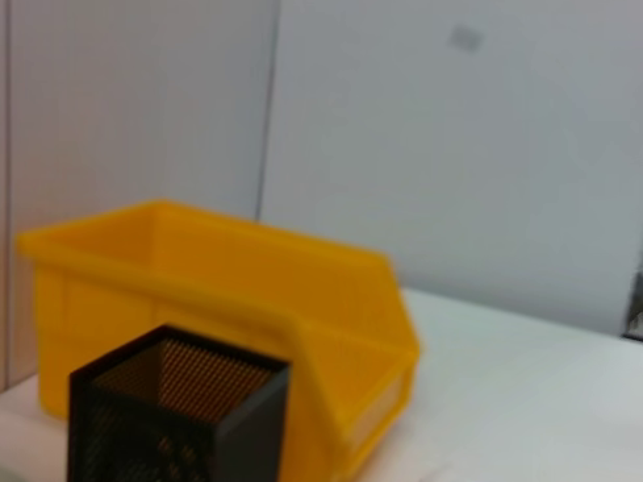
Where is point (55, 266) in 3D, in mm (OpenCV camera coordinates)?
(-152, 15, 462)

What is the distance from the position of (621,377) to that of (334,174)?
34.7 cm

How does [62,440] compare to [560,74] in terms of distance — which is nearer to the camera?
[62,440]

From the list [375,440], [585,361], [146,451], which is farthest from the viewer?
[585,361]

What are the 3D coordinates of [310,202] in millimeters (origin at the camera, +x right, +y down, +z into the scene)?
(-11, -42, 863)

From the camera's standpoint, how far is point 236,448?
0.331m

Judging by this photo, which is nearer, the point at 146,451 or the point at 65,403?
the point at 146,451

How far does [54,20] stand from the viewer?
1.636 feet

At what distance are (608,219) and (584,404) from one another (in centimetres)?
24.2

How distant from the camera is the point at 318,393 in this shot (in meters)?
0.402

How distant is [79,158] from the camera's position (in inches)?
21.62

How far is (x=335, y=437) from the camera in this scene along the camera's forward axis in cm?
40.6

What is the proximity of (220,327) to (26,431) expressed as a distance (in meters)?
0.156

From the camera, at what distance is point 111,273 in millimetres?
444

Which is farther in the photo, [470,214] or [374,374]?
[470,214]

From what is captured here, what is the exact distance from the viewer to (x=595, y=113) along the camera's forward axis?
771 mm

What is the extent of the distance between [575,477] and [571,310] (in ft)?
1.090

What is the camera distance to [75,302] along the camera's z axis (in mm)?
464

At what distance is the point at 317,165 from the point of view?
850 mm

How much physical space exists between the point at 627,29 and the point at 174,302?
20.88 inches

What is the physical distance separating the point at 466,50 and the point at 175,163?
0.309 meters

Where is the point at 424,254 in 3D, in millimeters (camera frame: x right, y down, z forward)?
(109, 15, 847)

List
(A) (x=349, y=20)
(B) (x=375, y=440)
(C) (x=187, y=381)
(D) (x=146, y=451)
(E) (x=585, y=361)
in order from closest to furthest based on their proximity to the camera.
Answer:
1. (D) (x=146, y=451)
2. (C) (x=187, y=381)
3. (B) (x=375, y=440)
4. (E) (x=585, y=361)
5. (A) (x=349, y=20)
